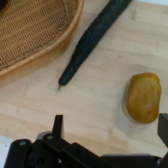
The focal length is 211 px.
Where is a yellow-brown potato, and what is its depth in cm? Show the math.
Pixel: (144, 97)
Edge pixels: (140, 123), (147, 72)
Size in the image = sqrt((147 - 140)^2 + (123 - 72)^2) = 51 px
Physical size ≈ 9.1 cm
Depth = focal length * physical size / size in the image = 211 * 9.1 / 51 = 37.6 cm
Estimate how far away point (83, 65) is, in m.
0.449
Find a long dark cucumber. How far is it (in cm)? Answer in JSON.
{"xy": [93, 38], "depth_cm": 42.5}
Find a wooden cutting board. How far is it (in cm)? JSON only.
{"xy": [105, 101], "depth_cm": 42.5}
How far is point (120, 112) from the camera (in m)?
0.416
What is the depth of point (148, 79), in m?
0.371
